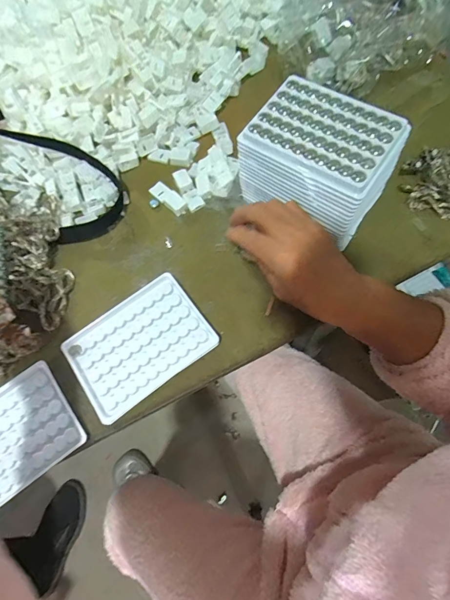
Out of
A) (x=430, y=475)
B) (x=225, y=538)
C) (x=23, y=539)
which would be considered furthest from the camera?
(x=23, y=539)

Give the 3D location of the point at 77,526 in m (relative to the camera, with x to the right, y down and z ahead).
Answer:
(-0.393, 0.602, 0.920)

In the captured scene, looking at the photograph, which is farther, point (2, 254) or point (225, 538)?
point (225, 538)

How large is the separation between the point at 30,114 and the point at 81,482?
92.0cm

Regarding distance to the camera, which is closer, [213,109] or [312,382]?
[213,109]

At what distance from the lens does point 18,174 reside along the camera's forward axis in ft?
1.382

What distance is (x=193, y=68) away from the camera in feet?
1.503

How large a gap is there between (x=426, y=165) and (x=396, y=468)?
0.343 metres

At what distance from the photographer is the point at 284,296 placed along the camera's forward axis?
31.9cm

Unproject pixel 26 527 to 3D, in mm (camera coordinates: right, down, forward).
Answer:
(-493, 566, 860)

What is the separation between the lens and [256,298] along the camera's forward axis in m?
0.365

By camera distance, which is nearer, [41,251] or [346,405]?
[41,251]

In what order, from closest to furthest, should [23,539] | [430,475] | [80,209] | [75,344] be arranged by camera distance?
1. [430,475]
2. [75,344]
3. [80,209]
4. [23,539]

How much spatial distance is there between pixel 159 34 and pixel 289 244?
36.7 cm

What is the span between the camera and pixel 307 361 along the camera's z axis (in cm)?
56.6

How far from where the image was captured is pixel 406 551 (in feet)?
0.833

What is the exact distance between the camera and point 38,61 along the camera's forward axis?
15.96 inches

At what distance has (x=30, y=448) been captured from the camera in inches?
12.63

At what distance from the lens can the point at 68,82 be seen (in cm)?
40.0

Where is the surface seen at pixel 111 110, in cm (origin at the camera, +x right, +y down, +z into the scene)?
(-14.0, -23.3, 42.7)

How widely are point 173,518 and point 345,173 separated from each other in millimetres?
503

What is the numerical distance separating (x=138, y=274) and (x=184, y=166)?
0.496ft

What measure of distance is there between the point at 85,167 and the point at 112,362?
0.780ft
